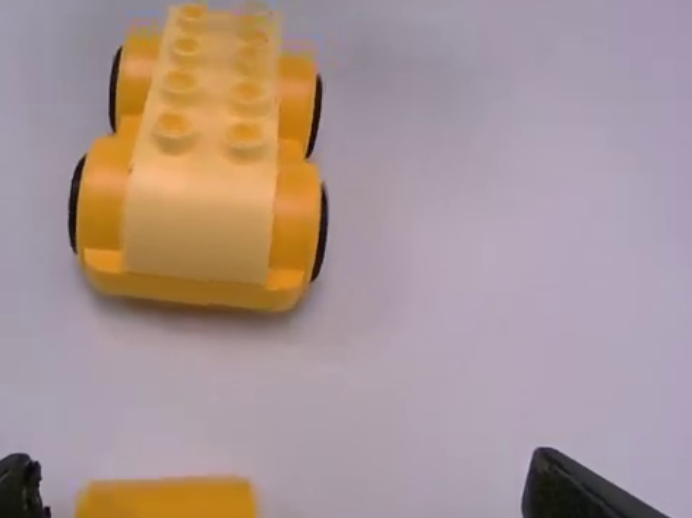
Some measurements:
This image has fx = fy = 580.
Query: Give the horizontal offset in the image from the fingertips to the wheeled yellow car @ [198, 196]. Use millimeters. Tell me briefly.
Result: 18 mm left.
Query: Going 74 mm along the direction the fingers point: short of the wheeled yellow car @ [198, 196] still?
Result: no
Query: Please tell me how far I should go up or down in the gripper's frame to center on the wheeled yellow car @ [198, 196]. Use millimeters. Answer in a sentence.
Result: Move 34 mm up.
